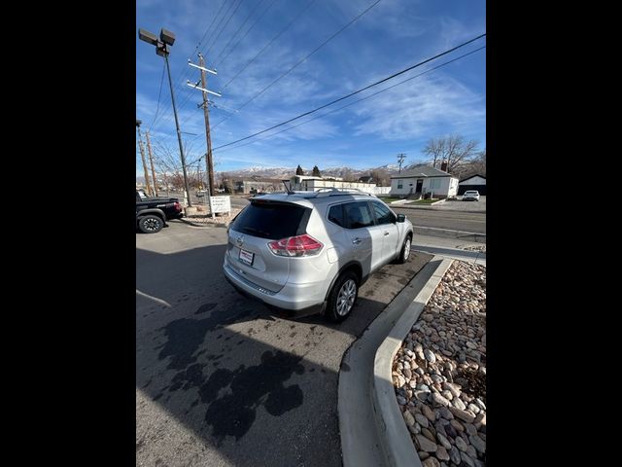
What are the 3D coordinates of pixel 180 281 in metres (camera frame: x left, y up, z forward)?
(2.69, -0.99, 4.87)

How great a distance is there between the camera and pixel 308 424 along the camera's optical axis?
6.50 ft

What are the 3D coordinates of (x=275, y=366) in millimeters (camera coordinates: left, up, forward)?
(389, -1456, 2602)

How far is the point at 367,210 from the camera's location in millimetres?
3984

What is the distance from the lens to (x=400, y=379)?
226cm

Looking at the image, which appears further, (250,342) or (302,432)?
(250,342)

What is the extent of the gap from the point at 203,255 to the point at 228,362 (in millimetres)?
4544

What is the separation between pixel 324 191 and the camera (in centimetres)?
404

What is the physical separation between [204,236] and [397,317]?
25.8 ft

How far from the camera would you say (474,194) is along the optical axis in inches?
1388

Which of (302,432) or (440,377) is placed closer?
(302,432)

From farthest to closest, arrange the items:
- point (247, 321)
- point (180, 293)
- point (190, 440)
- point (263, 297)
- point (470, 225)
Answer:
1. point (470, 225)
2. point (180, 293)
3. point (247, 321)
4. point (263, 297)
5. point (190, 440)

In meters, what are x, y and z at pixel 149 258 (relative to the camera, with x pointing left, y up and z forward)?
(4.48, -0.69, 6.55)

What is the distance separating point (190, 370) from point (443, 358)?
2728mm

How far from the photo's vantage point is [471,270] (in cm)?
496

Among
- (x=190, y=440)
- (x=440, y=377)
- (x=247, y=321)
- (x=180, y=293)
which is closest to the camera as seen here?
(x=190, y=440)

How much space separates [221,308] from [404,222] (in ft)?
13.2

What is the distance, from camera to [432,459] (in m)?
1.63

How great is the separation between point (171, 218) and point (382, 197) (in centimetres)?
3497

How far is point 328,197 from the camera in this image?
3.40 meters

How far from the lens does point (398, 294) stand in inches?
163

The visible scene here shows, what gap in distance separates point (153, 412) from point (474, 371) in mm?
3063

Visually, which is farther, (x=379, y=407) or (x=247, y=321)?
(x=247, y=321)
